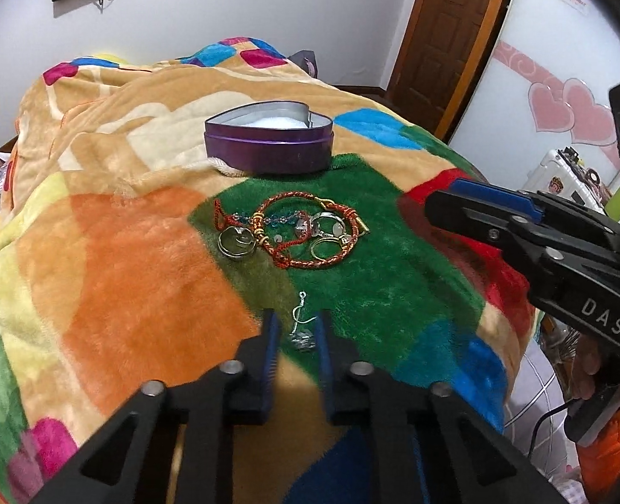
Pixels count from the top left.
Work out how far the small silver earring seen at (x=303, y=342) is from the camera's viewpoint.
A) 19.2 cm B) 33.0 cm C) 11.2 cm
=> C) 11.2 cm
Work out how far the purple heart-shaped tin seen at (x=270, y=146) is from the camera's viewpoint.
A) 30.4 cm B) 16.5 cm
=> B) 16.5 cm
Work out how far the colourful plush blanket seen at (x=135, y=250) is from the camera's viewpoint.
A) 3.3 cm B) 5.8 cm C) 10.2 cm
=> C) 10.2 cm
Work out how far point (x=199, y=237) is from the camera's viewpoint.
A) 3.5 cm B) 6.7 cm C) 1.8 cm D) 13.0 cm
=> D) 13.0 cm
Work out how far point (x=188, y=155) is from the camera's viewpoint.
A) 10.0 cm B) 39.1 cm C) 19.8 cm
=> C) 19.8 cm
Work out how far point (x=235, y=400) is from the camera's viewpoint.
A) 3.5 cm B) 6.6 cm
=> B) 6.6 cm
